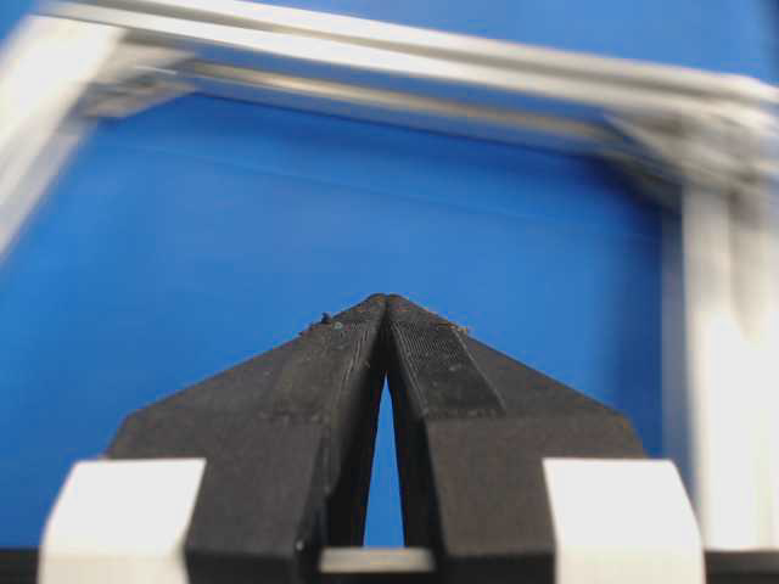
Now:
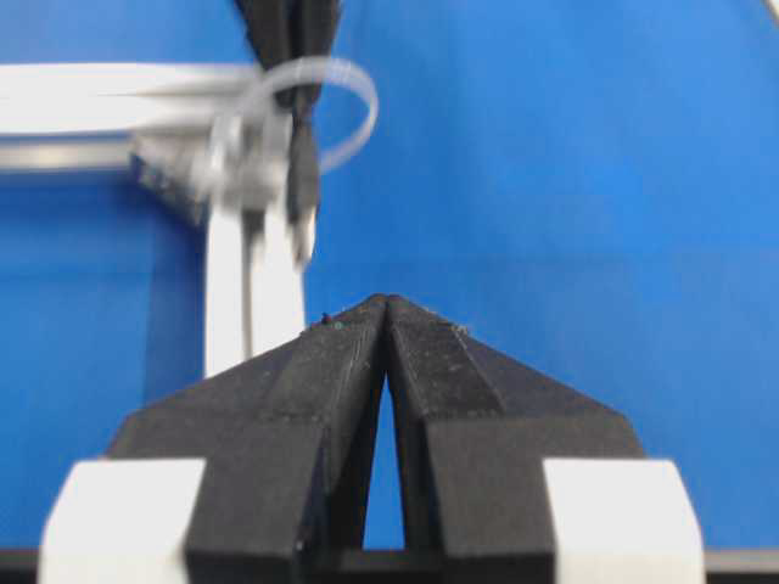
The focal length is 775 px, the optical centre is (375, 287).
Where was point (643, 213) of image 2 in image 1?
out of view
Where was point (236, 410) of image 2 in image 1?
on the gripper
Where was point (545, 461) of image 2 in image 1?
on the gripper
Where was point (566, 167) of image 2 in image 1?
out of view
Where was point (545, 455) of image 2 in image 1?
on the gripper
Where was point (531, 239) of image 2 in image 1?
out of view
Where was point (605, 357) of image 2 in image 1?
out of view
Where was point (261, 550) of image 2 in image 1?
on the gripper
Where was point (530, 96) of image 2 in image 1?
out of view
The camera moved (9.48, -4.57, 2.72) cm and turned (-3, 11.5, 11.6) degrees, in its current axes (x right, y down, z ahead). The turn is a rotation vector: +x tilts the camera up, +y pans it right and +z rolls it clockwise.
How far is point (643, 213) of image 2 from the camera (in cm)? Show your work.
Match in image 1: out of view, so can't triangulate
Depth by eye ~ 31.1 cm
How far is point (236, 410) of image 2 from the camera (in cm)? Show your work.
Match in image 1: it moves with the camera, so can't triangulate
Depth by eye ~ 8.1 cm
